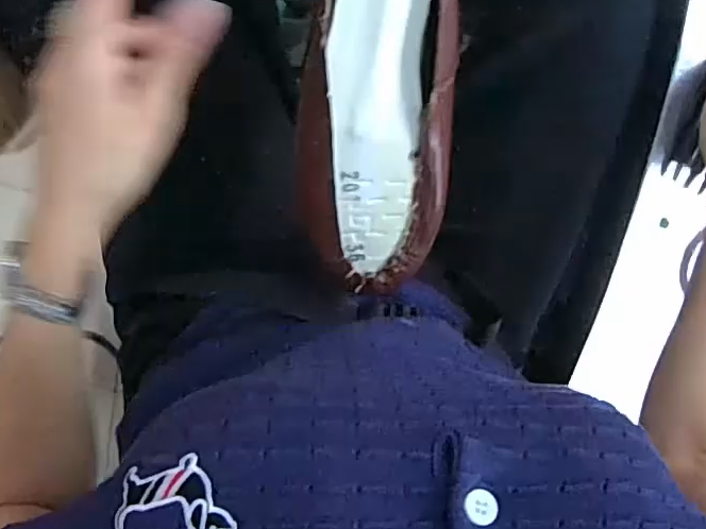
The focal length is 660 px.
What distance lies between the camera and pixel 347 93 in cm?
32.5

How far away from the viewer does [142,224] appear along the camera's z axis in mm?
495

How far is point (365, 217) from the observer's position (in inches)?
14.02

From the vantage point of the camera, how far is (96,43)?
27.8cm

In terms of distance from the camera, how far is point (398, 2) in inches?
12.34

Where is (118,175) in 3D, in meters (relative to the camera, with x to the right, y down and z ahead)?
(-0.109, -0.039, 0.288)

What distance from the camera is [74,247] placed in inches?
11.57

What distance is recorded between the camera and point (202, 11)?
10.85 inches

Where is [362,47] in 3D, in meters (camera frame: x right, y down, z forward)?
(0.005, -0.110, 0.318)

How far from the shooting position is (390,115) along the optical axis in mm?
330

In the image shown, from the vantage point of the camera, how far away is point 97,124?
0.282m
